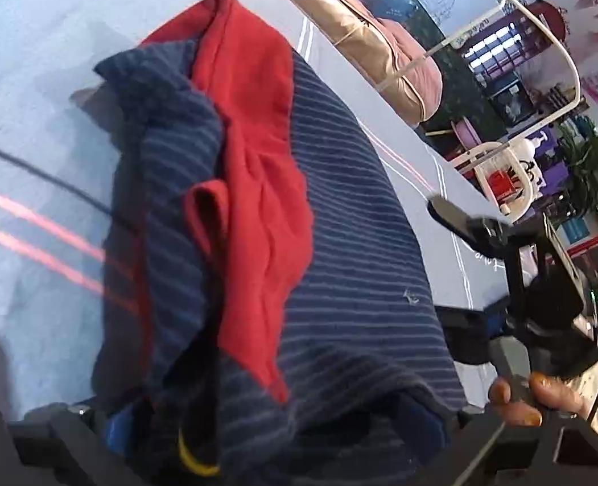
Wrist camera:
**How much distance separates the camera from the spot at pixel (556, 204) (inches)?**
122.3 in

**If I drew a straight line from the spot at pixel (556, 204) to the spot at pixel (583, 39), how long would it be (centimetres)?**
214.7 cm

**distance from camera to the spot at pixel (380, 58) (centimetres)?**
123.7 cm

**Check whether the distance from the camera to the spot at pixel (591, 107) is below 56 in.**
no

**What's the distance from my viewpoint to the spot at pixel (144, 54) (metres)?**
0.162 m

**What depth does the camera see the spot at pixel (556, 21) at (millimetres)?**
3394 mm

